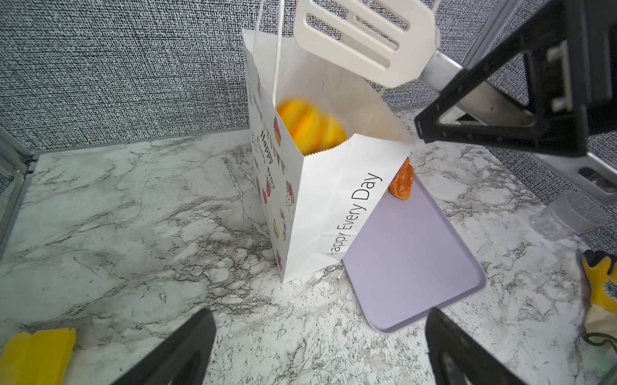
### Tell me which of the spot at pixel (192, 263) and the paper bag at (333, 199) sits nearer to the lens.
paper bag at (333, 199)

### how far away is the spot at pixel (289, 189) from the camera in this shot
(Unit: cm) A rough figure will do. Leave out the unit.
20

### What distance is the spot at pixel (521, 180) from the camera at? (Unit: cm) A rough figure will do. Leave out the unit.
67

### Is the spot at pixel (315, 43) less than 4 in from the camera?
no

